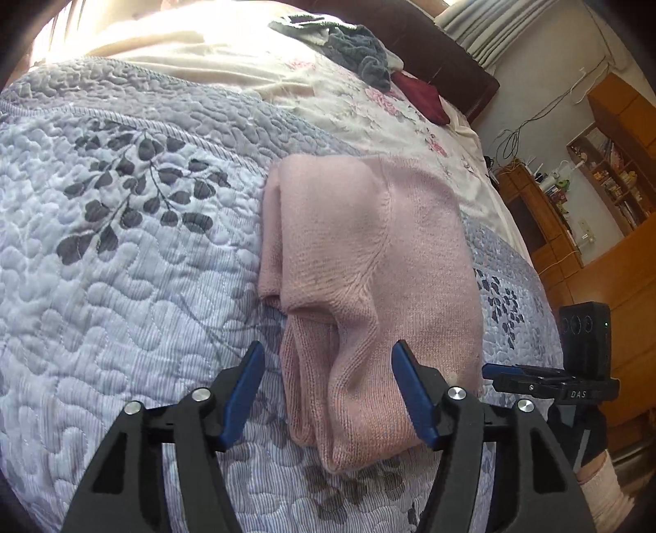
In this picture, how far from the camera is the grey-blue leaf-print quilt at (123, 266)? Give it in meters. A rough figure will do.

0.13 m

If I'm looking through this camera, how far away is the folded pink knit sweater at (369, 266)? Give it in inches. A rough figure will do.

7 in

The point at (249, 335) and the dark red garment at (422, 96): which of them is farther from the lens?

the dark red garment at (422, 96)

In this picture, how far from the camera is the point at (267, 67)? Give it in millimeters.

389 mm

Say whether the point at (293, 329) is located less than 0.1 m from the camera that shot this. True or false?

false

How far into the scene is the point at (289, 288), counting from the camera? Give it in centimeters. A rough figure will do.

16 cm

